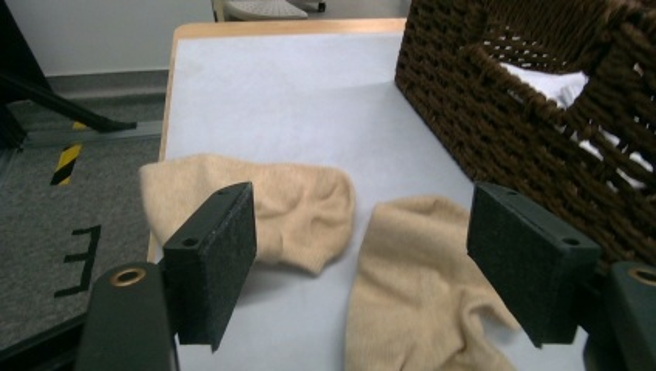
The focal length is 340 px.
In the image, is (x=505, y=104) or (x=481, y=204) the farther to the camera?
(x=505, y=104)

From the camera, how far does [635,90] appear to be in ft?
0.440

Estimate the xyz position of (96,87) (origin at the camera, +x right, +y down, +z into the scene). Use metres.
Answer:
(-0.940, -0.398, 1.349)

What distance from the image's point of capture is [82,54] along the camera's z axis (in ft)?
4.186

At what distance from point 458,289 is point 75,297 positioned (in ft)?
3.053

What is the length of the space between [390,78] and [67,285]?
0.907 m

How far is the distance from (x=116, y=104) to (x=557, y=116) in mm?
1520

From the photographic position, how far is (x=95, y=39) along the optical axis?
1.250 metres

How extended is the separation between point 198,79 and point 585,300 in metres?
0.318

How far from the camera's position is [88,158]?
43.38 inches

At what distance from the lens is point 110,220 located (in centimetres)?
93.9

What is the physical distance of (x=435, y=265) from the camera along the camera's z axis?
0.175 metres

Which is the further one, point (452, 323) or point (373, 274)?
point (373, 274)

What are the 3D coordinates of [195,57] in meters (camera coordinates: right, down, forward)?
(-0.133, -0.128, 0.335)

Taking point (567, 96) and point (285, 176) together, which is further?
point (567, 96)

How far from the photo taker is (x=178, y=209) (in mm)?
193

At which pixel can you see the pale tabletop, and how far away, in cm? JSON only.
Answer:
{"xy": [310, 99], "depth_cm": 29.4}

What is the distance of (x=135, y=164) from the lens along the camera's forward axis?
3.584 feet
